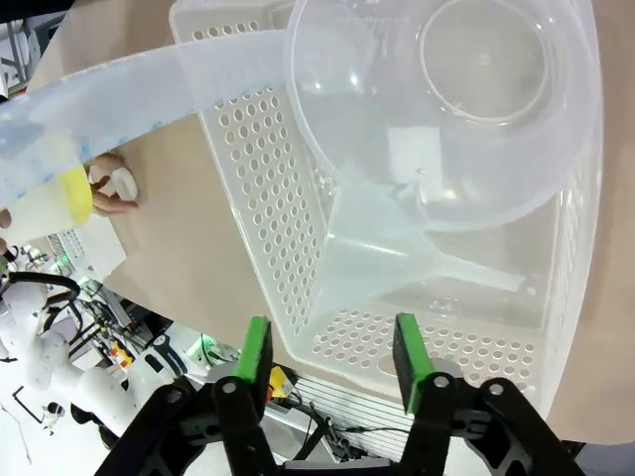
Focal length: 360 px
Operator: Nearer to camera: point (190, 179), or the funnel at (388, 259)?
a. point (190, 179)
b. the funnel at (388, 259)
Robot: b. the funnel at (388, 259)
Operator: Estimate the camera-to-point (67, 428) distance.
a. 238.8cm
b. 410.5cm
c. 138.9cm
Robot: a. 238.8cm
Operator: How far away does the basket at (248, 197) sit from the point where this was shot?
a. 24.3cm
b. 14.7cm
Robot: a. 24.3cm
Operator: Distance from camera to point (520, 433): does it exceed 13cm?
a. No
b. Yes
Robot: a. No
